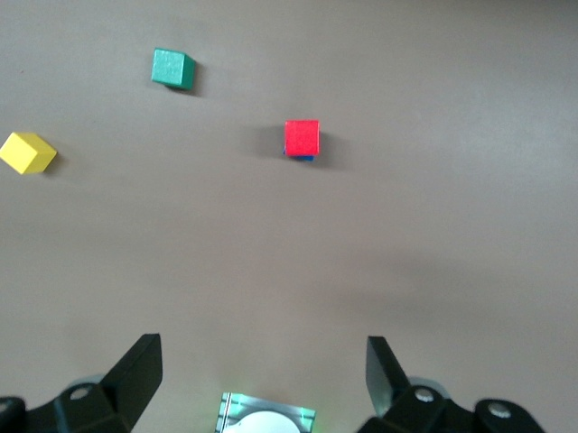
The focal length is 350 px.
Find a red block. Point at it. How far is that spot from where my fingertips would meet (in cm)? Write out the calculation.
Where the fingertips would meet: at (268, 345), depth ≈ 16.4 cm
Red block: at (302, 133), depth ≈ 51.5 cm
Forward = object depth - fingertip depth = 51.5 - 16.4 = 35.1 cm
Right of the fingertips ≈ 2.6 cm
Down from the fingertips ≈ -18.5 cm
Straight-line distance = √(forward² + right² + down²) = √(35.1² + 2.6² + (-18.5)²) = 39.8 cm
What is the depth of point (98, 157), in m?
0.622
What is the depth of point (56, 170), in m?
0.629
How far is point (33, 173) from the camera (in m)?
0.631
